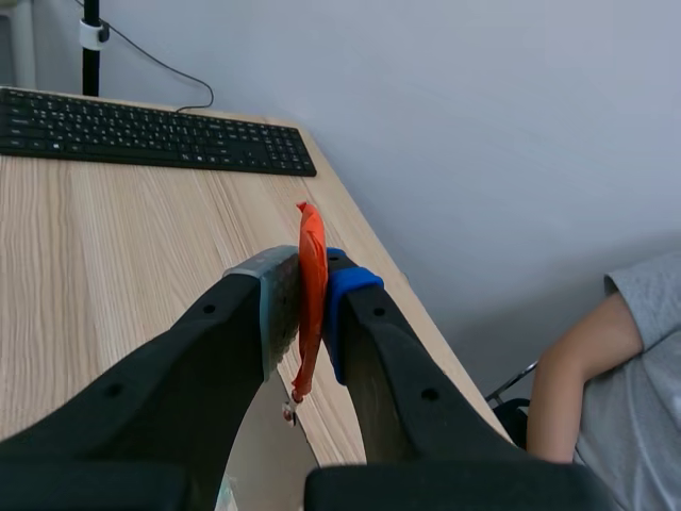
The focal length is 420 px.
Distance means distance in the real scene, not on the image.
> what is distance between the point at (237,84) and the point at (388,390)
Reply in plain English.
In the real scene, the point at (237,84) and the point at (388,390) are separated by 31.9 in, point to point.
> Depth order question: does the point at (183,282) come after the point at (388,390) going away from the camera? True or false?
true
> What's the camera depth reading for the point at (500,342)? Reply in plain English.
The depth of the point at (500,342) is 39.5 in.
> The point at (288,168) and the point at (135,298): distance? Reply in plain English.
From the point at (288,168) to the point at (135,298) it is 12.9 in.
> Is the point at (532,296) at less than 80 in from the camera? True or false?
true
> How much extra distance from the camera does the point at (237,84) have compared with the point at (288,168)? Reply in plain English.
The point at (237,84) is more remote from the camera than the point at (288,168) by 4.4 in.
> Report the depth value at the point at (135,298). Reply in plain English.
Measured from the camera, the point at (135,298) is 16.4 in away.
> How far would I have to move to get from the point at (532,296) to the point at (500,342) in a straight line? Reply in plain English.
The point at (500,342) lies at a distance from the point at (532,296) of about 6.4 in.
